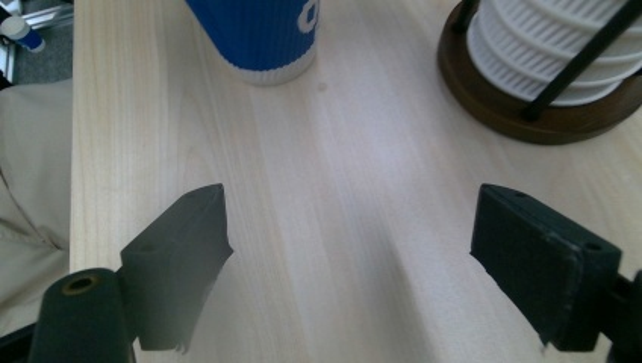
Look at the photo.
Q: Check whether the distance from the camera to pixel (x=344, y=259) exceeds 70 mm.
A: yes
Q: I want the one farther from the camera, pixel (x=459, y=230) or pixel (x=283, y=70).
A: That's pixel (x=283, y=70).
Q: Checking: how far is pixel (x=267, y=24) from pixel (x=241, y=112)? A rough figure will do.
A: The distance is about 55 mm.
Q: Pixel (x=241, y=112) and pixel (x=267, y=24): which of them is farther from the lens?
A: Pixel (x=241, y=112), by depth.
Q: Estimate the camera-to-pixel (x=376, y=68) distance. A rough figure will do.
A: Roughly 195 mm from the viewpoint.
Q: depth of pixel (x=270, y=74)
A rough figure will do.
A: Its depth is about 186 mm.
